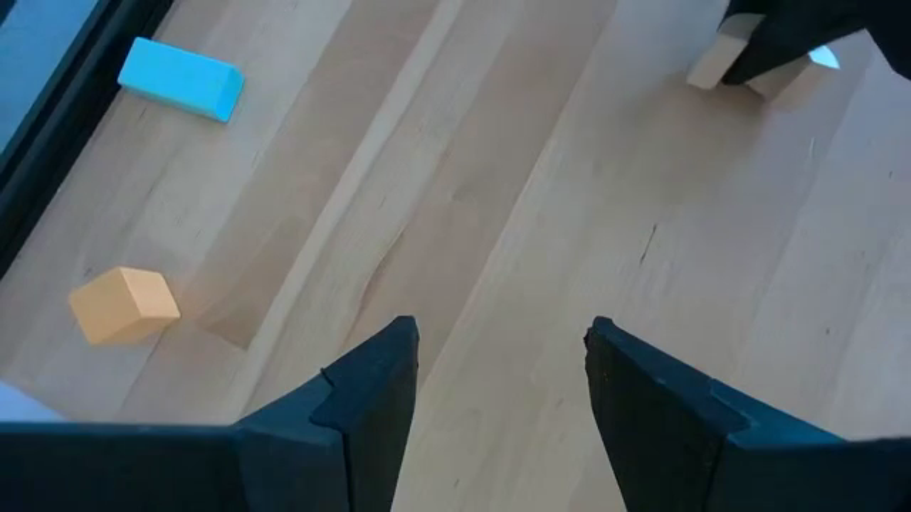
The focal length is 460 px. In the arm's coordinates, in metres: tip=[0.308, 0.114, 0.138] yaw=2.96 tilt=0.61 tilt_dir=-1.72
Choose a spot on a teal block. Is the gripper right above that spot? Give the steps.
Teal block: at (180, 78)
Where the gripper would land: (485, 365)
Offset right in the picture ≈ -0.171 m
Offset up in the picture ≈ 0.157 m
Picture right, in the arm's axes = (cos(yaw), sin(yaw)) = (cos(2.96), sin(2.96)) = (-0.984, 0.181)
Picture up, in the arm's axes = (-sin(yaw), cos(yaw)) = (-0.181, -0.984)
Move = offset right × picture right + offset up × picture up = -0.171 × (-0.984, 0.181) + 0.157 × (-0.181, -0.984) = (0.140, -0.185) m
Goal = tip + move = (0.308, 0.114) + (0.140, -0.185) = (0.448, -0.071) m
Length of the move = √(0.140² + (-0.185)²) = 0.232 m
Lined up (within 0.02 m)? 0.232 ≥ 0.02, so no
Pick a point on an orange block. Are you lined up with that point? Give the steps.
Orange block: at (127, 305)
Where the gripper would land: (485, 365)
Offset right in the picture ≈ -0.177 m
Offset up in the picture ≈ 0.028 m
Picture right, in the arm's axes = (cos(yaw), sin(yaw)) = (cos(2.96), sin(2.96)) = (-0.984, 0.181)
Picture up, in the arm's axes = (-sin(yaw), cos(yaw)) = (-0.181, -0.984)
Move = offset right × picture right + offset up × picture up = -0.177 × (-0.984, 0.181) + 0.028 × (-0.181, -0.984) = (0.169, -0.060) m
Goal = tip + move = (0.308, 0.114) + (0.169, -0.060) = (0.477, 0.054) m
Length of the move = √(0.169² + (-0.060)²) = 0.179 m
Lined up (within 0.02 m)? 0.179 ≥ 0.02, so no
